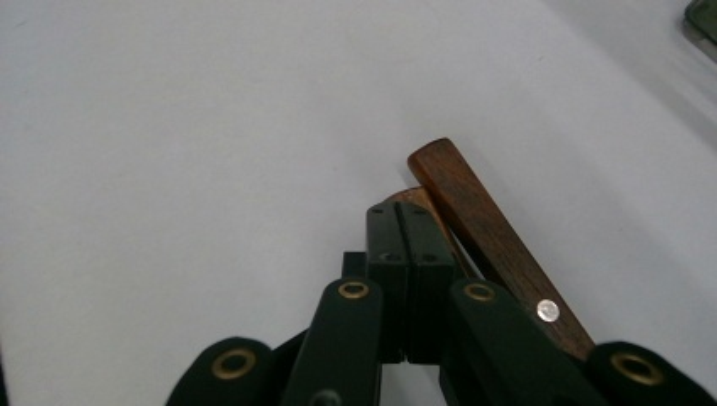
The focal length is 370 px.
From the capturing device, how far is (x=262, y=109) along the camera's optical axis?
0.452 feet

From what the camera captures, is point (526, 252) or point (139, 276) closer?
point (526, 252)

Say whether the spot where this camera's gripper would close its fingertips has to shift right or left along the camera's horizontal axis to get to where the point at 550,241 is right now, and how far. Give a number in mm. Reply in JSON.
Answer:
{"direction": "right", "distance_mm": 51}

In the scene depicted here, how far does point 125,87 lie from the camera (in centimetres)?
14.5

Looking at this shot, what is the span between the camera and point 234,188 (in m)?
0.12

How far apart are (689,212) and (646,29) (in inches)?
3.09

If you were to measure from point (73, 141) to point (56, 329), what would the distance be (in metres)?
0.07

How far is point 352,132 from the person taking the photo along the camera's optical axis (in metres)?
0.13

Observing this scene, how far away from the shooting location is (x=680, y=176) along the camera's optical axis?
4.79 inches

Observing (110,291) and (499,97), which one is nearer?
(110,291)

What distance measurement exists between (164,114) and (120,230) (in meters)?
0.05

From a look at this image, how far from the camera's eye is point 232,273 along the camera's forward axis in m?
0.11

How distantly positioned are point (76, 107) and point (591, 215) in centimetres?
19.0

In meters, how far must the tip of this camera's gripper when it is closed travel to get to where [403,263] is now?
0.04

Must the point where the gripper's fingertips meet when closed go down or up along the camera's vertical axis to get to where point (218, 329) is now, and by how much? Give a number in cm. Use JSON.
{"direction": "down", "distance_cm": 3.0}

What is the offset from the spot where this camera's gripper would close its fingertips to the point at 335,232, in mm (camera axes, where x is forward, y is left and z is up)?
(6, 16, -3)

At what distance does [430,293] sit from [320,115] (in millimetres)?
86

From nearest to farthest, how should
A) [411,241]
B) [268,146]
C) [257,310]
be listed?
[411,241] → [257,310] → [268,146]

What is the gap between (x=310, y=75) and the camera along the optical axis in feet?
0.47

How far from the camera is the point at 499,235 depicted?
90mm

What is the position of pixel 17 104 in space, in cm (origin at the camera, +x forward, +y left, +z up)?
(14.3, 13.4, 3.9)

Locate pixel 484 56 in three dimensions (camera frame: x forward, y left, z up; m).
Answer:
(0.144, -0.050, 0.057)

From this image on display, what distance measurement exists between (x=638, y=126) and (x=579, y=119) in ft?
0.07

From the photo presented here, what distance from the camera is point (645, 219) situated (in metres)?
0.12

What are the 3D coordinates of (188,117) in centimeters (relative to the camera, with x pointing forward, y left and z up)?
(13.8, 6.4, 3.2)

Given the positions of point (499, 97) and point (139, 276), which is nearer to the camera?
point (139, 276)

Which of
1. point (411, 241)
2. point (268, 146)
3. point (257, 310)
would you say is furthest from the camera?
point (268, 146)
